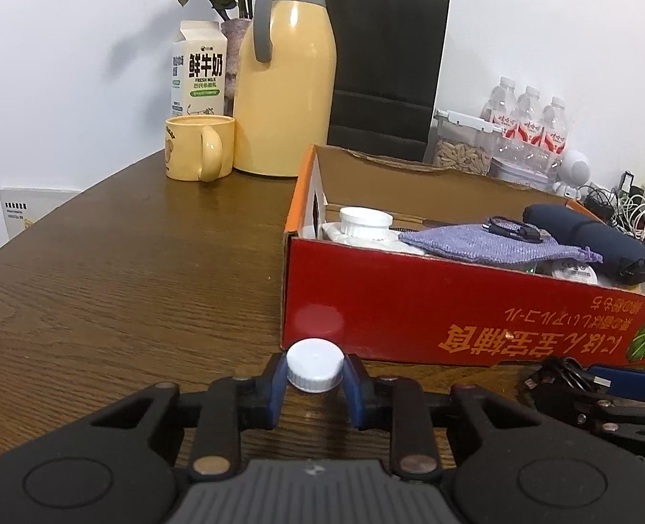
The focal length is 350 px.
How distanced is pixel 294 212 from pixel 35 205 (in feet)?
3.520

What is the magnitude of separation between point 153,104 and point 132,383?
722 mm

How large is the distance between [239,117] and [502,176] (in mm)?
456

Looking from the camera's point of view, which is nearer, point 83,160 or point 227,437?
point 227,437

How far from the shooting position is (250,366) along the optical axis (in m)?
0.182

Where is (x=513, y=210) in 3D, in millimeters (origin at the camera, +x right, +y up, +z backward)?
(231, 64, -380)

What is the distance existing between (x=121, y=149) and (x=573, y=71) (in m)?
1.067

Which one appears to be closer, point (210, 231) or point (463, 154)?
point (210, 231)

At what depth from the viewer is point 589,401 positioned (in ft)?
0.431

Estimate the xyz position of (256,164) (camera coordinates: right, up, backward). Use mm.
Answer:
(-90, 133, -466)

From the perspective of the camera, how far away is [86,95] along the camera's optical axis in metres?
0.661

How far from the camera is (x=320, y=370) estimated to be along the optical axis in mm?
145

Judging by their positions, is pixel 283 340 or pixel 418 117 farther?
pixel 418 117

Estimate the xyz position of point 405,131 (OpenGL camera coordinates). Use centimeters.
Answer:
(14.0, 22.3, -56.2)

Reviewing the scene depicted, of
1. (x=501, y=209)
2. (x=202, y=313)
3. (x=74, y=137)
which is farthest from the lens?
(x=74, y=137)

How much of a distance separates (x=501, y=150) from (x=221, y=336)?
642 millimetres

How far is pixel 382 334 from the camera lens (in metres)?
0.181

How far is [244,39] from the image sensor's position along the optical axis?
1.324 ft

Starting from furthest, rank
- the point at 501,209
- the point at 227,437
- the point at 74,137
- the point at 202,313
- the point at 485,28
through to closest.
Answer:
the point at 74,137 > the point at 485,28 > the point at 501,209 > the point at 202,313 > the point at 227,437

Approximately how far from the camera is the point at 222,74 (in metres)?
0.504

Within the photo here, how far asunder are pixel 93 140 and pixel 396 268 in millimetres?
884

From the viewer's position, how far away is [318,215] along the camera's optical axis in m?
0.294

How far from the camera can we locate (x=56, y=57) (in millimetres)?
604
